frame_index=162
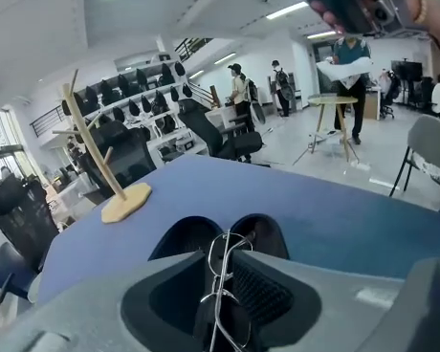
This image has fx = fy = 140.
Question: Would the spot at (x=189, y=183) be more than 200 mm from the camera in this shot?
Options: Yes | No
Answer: Yes

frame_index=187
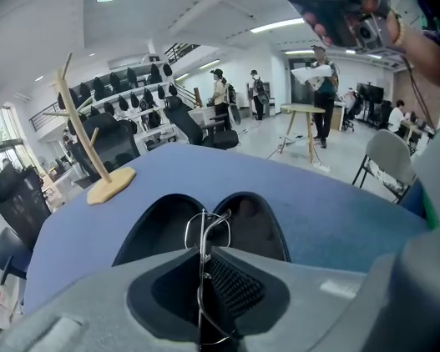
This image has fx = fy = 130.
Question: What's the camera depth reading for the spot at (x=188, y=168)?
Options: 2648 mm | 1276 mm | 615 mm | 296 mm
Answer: 296 mm

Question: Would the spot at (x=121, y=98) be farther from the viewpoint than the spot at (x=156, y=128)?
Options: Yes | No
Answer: No

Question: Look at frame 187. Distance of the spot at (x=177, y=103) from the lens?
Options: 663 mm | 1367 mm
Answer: 1367 mm

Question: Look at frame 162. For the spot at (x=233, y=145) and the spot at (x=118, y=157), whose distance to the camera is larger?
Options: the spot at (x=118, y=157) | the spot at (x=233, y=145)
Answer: the spot at (x=233, y=145)

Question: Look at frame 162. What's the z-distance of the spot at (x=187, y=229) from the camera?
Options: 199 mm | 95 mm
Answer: 199 mm

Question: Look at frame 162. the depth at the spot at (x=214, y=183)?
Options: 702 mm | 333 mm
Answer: 333 mm

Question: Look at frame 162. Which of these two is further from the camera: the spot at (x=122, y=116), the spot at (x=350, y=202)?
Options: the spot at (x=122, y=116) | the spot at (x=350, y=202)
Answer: the spot at (x=122, y=116)

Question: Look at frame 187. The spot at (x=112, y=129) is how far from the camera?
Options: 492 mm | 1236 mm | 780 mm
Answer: 780 mm

